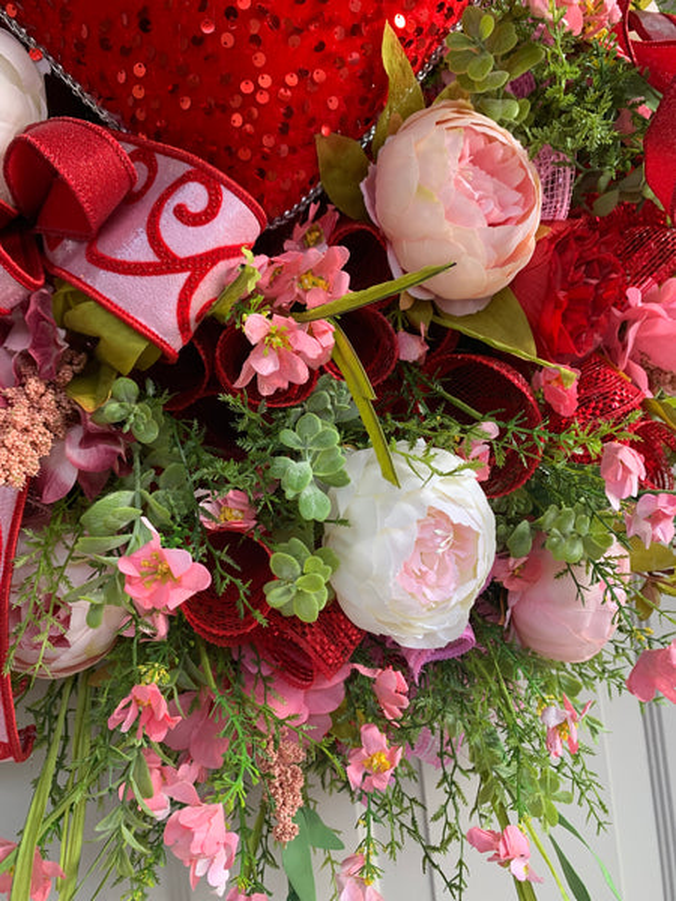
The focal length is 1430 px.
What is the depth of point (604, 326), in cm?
71.8
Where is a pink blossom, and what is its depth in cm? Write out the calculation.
Location: (565, 605)
Opposite edges: (511, 628), (625, 578)
Apparent size = √((625 − 511)² + (628 − 578)²) = 124 px
True size ≈ 6.5 cm
Distance from the camera = focal length × true size / apparent size = 1430 × 6.5 / 124 = 75.0 cm
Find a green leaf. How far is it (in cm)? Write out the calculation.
Location: (364, 401)
Opposite edges: (335, 328), (397, 487)
Apparent size = √((397 − 335)² + (487 − 328)²) = 171 px
True size ≈ 7.3 cm
Distance from the camera = focal length × true size / apparent size = 1430 × 7.3 / 171 = 61.0 cm
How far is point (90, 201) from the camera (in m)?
0.58
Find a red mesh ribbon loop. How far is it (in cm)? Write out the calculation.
Location: (496, 404)
Opposite edges: (463, 353), (528, 478)
Apparent size = √((528 − 463)² + (478 − 353)²) = 141 px
True size ≈ 6.9 cm
Distance from the camera = focal length × true size / apparent size = 1430 × 6.9 / 141 = 70.0 cm
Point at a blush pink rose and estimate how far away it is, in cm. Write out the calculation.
Location: (455, 203)
Opposite edges: (430, 107), (482, 307)
Apparent size = √((482 − 430)² + (307 − 107)²) = 207 px
True size ≈ 9.5 cm
Distance from the camera = focal length × true size / apparent size = 1430 × 9.5 / 207 = 65.6 cm
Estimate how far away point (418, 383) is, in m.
0.70
